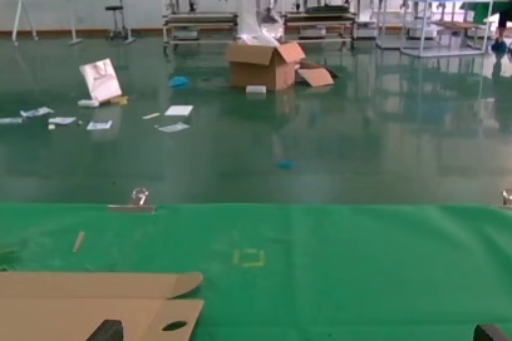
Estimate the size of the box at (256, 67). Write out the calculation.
Physical span: about 59.3 cm
Opposite edges: (230, 67), (295, 67)
Span in the image = 295 - 230 = 65 px
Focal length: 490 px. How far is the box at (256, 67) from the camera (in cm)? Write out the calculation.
Distance from the camera = focal length * physical span / span in the image = 490 * 59.3 / 65 = 447.0 cm
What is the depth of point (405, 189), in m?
2.680
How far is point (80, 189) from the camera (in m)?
2.640
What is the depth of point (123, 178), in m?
2.768
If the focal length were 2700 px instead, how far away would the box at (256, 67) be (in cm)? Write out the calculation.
Distance from the camera = focal length * physical span / span in the image = 2700 * 59.3 / 65 = 2463.2 cm
